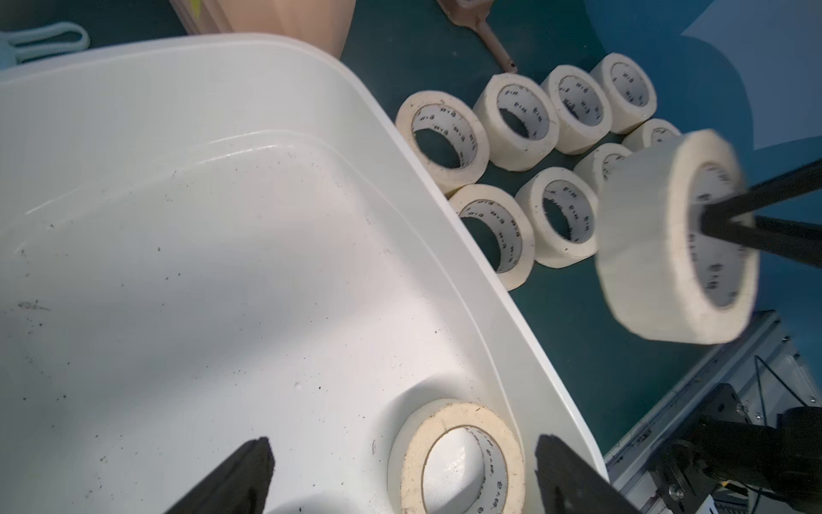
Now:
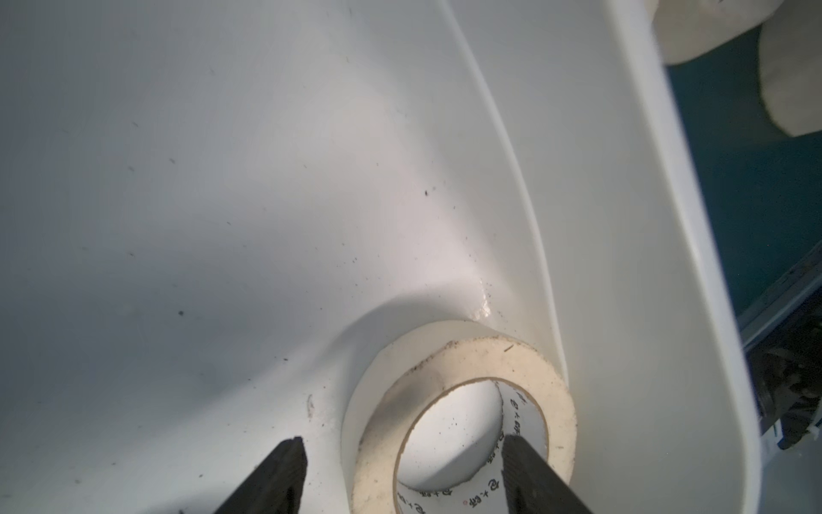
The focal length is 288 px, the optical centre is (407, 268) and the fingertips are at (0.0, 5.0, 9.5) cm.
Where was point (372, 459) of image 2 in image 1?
[410, 466]
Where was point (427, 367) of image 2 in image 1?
[437, 416]
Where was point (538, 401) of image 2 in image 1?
[498, 442]
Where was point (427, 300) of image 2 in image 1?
[436, 387]
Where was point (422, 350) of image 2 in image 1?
[434, 409]
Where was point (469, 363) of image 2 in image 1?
[458, 415]
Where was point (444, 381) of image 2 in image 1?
[445, 424]
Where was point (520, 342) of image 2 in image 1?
[484, 406]
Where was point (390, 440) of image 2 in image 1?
[420, 455]
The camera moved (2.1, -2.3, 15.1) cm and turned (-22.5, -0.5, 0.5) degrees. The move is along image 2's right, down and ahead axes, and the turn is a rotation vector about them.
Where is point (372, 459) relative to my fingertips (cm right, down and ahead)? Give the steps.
In image 1: (410, 466)
Lens distortion: small
Corrected for the turn = (410, 466) rotated by (22.5, 0.5, -0.5) degrees = (413, 329)
Shift in y = 329 - 459 = -130 px
Pixels from centre = 329 - 268 = 61 px
Depth = (focal length * move down - pixels from centre * move ahead) / shift = (288 * (-2.3) - 61 * 15.1) / (-130) = (-662.4 - 921.1) / (-130) = -1583.5 / (-130) = 12.2 cm
Right of the camera ~ -1.5 cm
Down from the camera ~ 7.6 cm
Offset = (right, down, depth) - fingertips = (-1.5, 7.6, 12.2) - (0.0, 5.0, 9.5) = (-1.5, 2.6, 2.7) cm
Between the fingers? no
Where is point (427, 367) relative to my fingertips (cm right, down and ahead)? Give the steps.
In image 1: (437, 416)
Lens distortion: small, but non-square pixels can throw off triangulation
Depth ~ 11.5 cm
Right of the camera ~ 0.8 cm
Down from the camera ~ 3.7 cm
Offset = (right, down, depth) - fingertips = (0.8, 3.7, 11.5) - (0.0, 5.0, 9.5) = (0.8, -1.3, 2.0) cm
Between the fingers? no
